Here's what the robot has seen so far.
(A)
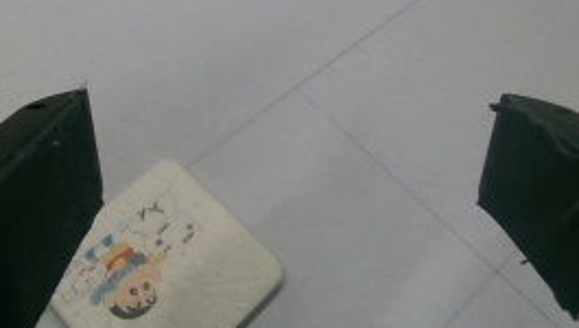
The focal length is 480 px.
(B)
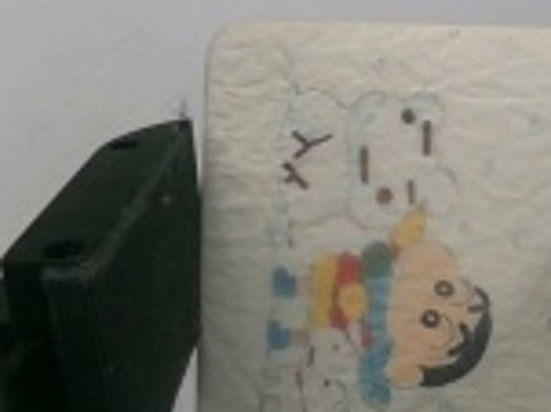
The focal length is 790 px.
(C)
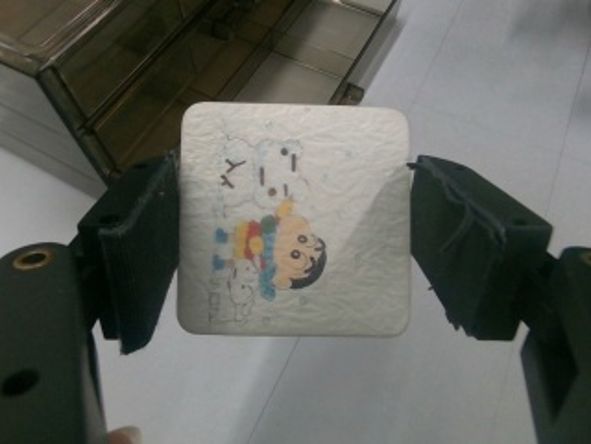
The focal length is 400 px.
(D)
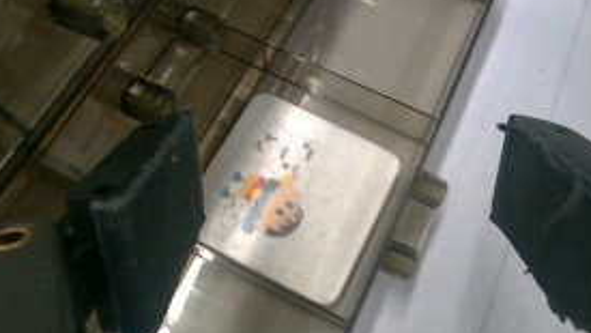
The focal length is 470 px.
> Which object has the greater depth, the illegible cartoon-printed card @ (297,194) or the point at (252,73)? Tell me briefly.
The point at (252,73) lies farther out.
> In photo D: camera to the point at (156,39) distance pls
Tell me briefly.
About 12.1 cm.
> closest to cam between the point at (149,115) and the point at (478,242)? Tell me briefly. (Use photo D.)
The point at (149,115) is closer.
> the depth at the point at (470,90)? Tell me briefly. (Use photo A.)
Around 18.1 cm.
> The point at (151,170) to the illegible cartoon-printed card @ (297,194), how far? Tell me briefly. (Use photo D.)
The distance is about 7.7 cm.
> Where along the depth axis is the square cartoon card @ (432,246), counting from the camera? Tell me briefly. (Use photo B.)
It's 10.4 cm away.
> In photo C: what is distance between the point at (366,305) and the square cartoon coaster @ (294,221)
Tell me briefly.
Best guess: 2.8 cm.
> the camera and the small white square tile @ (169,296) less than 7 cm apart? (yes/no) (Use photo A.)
no
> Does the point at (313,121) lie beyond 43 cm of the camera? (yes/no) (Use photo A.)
no
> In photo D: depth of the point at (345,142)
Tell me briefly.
The point at (345,142) sits about 16.1 cm away.
